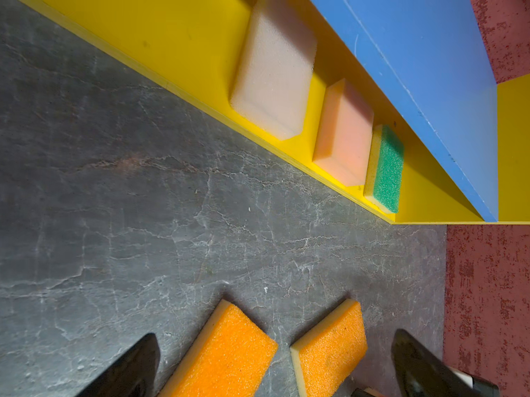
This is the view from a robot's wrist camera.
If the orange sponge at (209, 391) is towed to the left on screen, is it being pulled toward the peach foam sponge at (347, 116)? No.
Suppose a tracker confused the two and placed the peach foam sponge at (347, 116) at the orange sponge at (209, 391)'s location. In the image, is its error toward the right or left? Left.
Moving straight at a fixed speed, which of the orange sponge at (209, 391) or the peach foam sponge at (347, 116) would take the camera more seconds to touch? The peach foam sponge.
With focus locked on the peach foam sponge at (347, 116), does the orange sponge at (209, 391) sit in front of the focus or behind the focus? In front of the focus.
